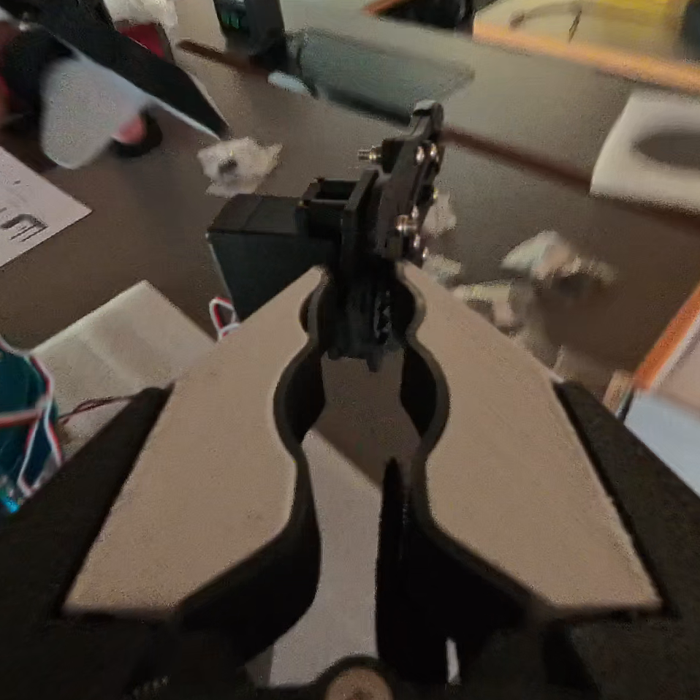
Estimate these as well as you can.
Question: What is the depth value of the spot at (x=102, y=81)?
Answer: around 23.6 centimeters

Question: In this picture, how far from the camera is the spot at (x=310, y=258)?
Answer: around 14.7 centimeters

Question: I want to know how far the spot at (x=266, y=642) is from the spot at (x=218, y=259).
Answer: around 10.5 centimeters

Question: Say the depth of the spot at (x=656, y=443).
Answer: around 21.6 centimeters

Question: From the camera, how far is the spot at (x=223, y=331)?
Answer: around 37.1 centimeters

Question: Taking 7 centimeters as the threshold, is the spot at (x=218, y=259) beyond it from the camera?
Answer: yep

